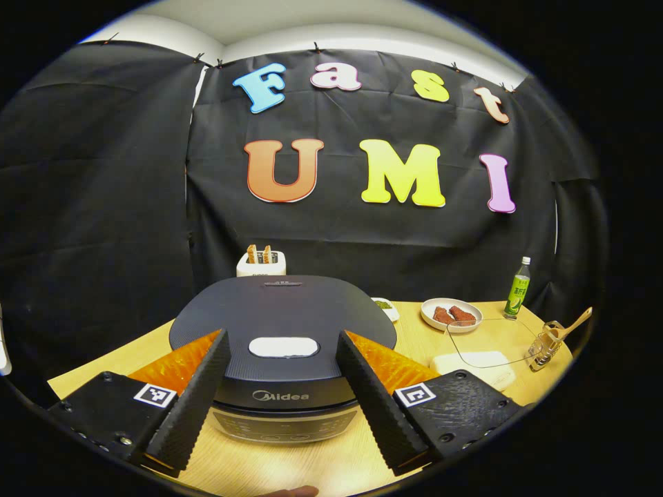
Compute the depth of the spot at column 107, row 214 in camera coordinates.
~441mm.
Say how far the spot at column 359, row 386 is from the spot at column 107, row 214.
~864mm.
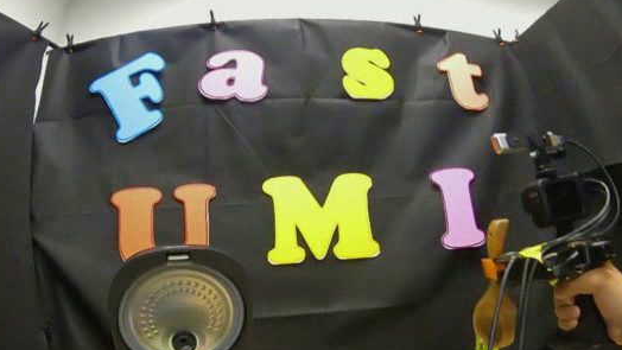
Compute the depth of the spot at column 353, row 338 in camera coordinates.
~998mm.
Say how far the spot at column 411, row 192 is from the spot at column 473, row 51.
~748mm.
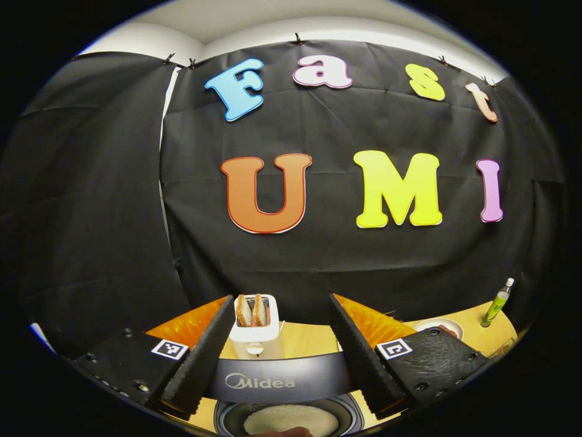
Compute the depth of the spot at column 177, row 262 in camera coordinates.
~676mm.
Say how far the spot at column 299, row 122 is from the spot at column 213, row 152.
~330mm.
